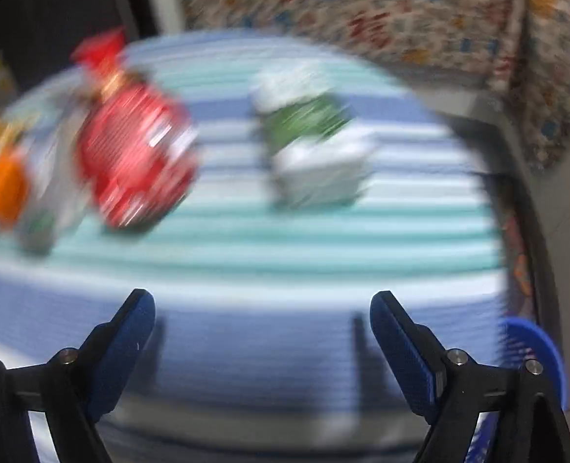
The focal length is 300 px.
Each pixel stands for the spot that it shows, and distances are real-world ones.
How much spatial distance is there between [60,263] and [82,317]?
4.6cm

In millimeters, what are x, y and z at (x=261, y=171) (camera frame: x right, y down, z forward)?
(-15, -39, 192)

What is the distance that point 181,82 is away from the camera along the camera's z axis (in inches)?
10.81

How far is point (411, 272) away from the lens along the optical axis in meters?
0.15

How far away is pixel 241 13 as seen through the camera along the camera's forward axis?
2.178 ft

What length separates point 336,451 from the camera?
10.0 centimetres

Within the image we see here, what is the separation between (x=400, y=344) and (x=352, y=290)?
5.7 cm

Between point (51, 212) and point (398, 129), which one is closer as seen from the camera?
point (51, 212)

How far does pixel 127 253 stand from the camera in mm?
158

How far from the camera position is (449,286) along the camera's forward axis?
0.14 meters

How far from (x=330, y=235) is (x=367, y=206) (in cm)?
3.0

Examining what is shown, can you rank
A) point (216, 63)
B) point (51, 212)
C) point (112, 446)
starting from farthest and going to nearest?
point (216, 63)
point (51, 212)
point (112, 446)

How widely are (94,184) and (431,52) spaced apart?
2.792 ft

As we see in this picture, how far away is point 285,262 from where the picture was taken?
6.05 inches

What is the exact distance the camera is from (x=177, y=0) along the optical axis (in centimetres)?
63.5

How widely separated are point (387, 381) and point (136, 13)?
0.98m

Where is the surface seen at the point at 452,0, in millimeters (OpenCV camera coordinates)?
(441, -562, 502)

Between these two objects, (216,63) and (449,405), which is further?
(216,63)

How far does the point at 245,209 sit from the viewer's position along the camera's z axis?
0.572ft

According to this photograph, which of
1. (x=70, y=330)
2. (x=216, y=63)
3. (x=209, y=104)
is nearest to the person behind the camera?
(x=70, y=330)

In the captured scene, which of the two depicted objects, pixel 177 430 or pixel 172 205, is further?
pixel 172 205

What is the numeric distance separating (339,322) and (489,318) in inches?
3.32

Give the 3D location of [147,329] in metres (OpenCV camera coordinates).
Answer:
(-0.052, 0.038, 0.102)
